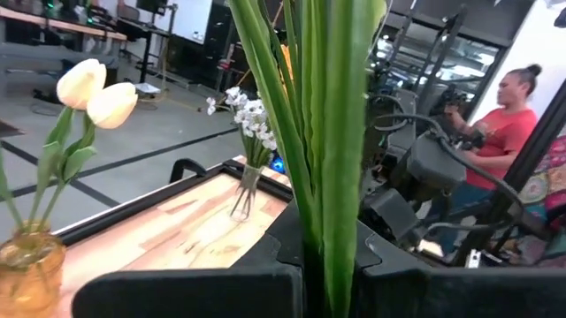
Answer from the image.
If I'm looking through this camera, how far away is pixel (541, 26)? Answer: 13.1 feet
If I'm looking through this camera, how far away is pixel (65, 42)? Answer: 11.0 feet
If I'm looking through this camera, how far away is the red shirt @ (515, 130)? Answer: 6.0 feet
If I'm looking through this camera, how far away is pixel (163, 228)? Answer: 1.9 feet
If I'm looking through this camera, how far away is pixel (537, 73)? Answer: 5.8 feet
